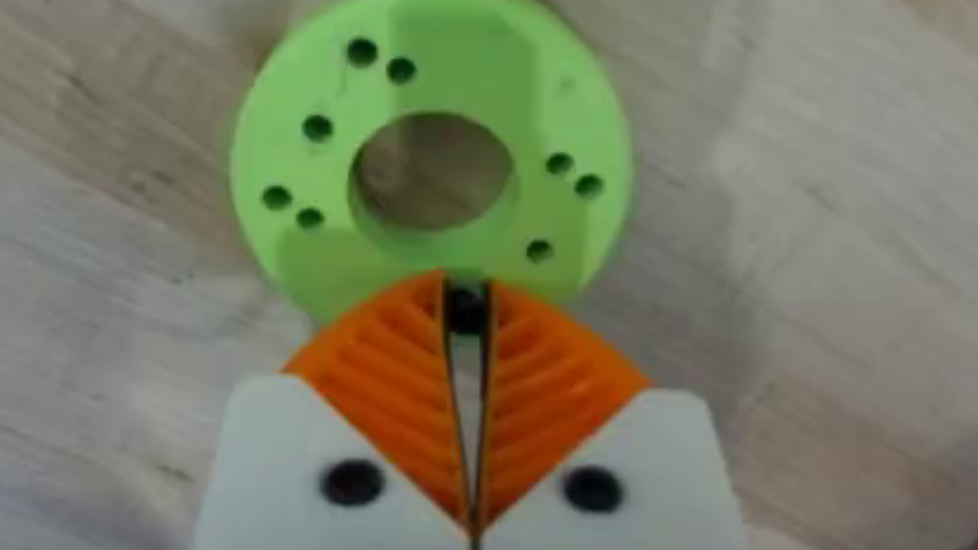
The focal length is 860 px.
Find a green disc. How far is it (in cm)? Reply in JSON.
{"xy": [433, 43], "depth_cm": 17.4}
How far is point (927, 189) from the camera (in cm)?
21.4
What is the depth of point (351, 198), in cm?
18.7
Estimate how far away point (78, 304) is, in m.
0.221
